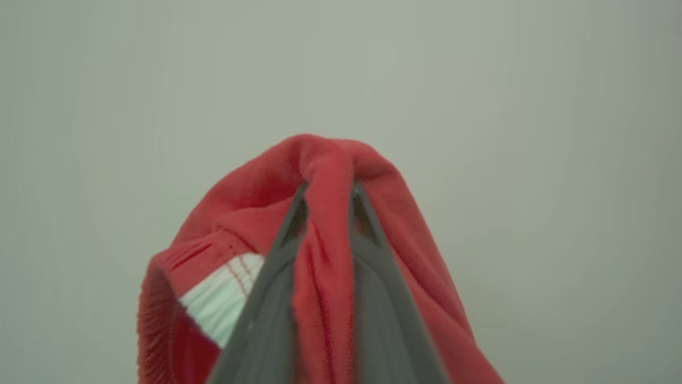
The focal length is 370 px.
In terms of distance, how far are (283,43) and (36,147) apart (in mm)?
328

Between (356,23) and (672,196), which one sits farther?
(672,196)

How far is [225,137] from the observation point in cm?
43.7

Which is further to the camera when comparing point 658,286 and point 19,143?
point 658,286

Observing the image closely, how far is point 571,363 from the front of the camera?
0.514m

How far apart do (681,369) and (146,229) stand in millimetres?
786

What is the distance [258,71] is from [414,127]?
20.7 cm

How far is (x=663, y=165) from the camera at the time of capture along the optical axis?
0.504 m

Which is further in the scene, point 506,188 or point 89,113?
point 506,188

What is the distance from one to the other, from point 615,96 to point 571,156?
0.336 ft

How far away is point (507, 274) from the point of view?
0.491 meters

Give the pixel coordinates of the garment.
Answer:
[330, 217]

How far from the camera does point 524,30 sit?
1.532 feet

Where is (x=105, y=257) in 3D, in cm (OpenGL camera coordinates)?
(-29.2, -8.2, -43.1)

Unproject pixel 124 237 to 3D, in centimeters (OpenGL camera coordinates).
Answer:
(-26.8, -5.6, -43.2)

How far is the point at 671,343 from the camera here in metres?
0.530

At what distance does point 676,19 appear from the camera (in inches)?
19.10

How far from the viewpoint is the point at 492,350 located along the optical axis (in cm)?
49.8
